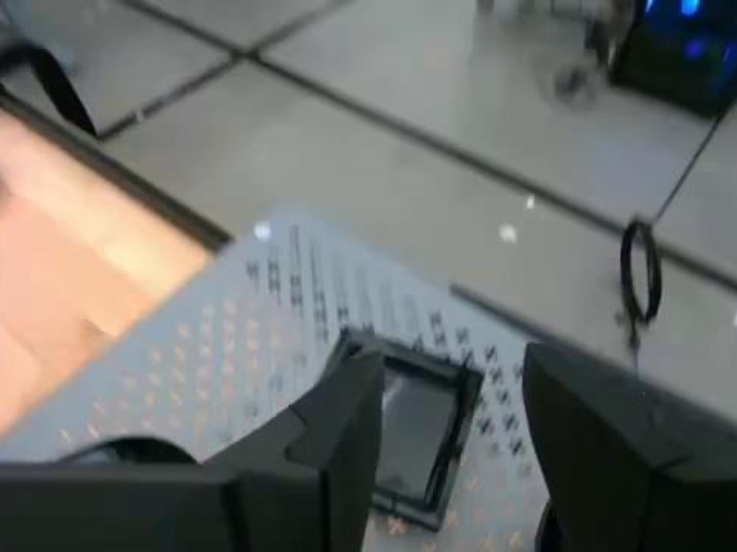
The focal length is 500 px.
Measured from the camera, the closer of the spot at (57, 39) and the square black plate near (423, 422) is the square black plate near (423, 422).
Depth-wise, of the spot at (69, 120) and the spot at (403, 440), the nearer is the spot at (403, 440).
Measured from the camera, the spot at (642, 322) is 1.31 m away.
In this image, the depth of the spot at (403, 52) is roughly 2.22 m.
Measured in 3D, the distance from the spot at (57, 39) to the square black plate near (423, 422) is 2.80 m.
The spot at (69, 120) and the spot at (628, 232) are 1.31 m apart.
